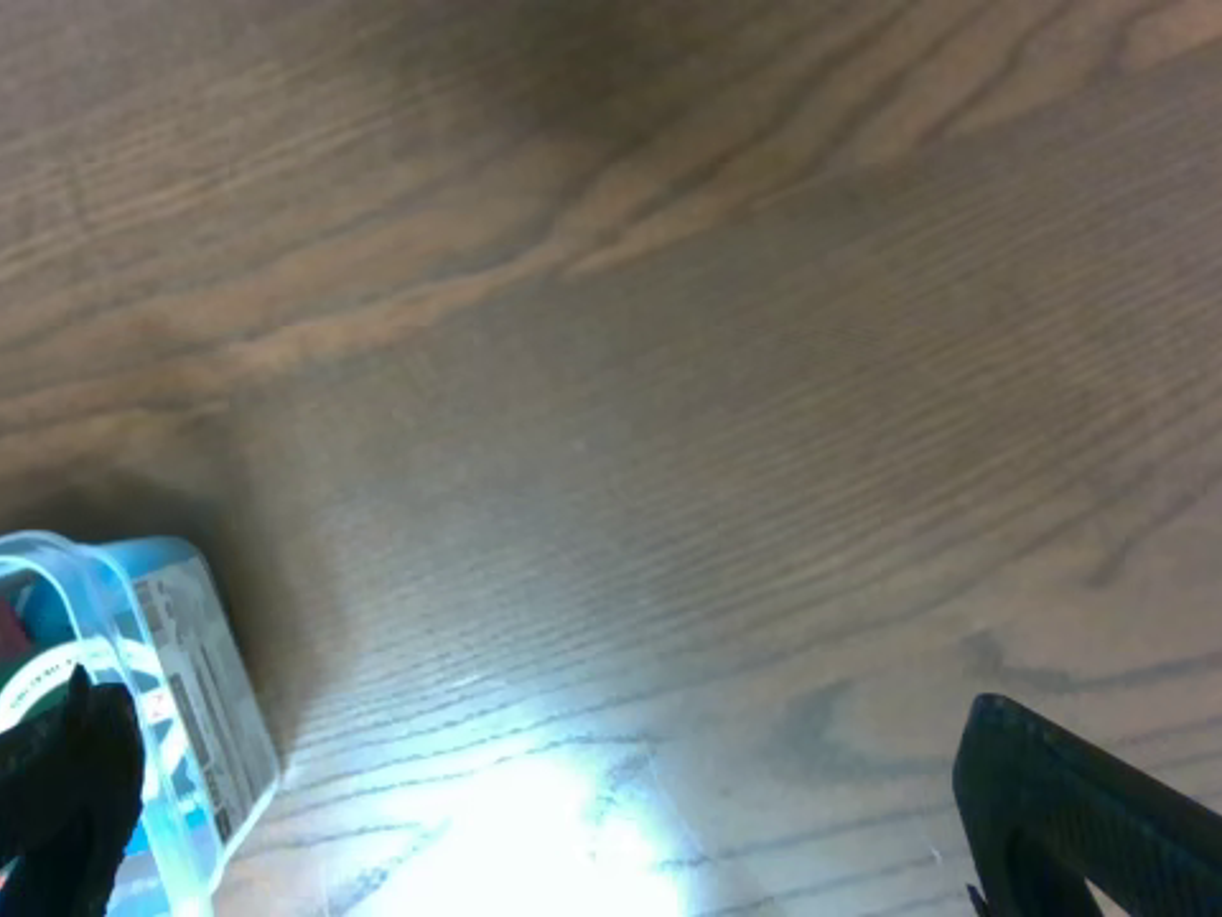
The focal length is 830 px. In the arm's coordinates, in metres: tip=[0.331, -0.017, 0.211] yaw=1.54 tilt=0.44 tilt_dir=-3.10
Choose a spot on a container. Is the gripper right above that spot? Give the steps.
Container: pixel (115, 599)
Where the gripper would land: (569, 555)
Error right in the picture ≈ -0.138 m
Error up in the picture ≈ -0.008 m
Picture right, in the arm's axes = (cos(yaw), sin(yaw)) = (cos(1.54), sin(1.54)) = (0.031, 1.000)
Picture up, in the arm's axes = (-sin(yaw), cos(yaw)) = (-1.000, 0.031)
Move = error right * picture right + error up * picture up = -0.138 * (0.031, 1.000) + (-0.008) * (-1.000, 0.031) = (0.004, -0.138) m
Goal = tip + move = (0.331, -0.017) + (0.004, -0.138) = (0.335, -0.155) m
Length of the move = sqrt(0.004^2 + (-0.138)^2) = 0.138 m
Lined up (within 0.02 m)? 0.138 >= 0.02, so no
